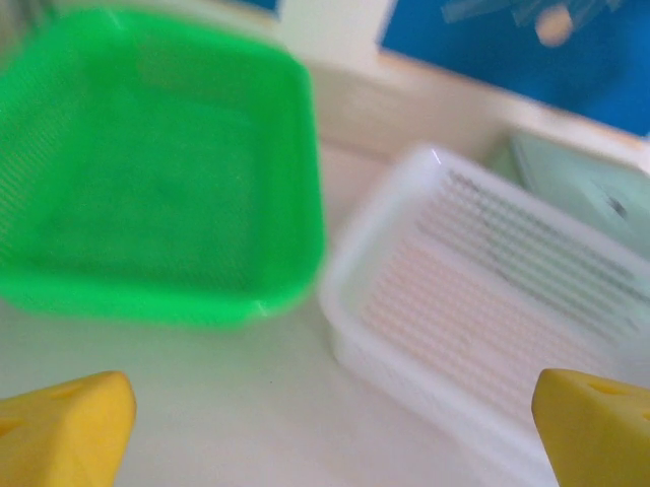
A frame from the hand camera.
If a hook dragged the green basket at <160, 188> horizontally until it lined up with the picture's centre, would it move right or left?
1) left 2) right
2) right
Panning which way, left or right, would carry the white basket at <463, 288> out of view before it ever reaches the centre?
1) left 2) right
1) left
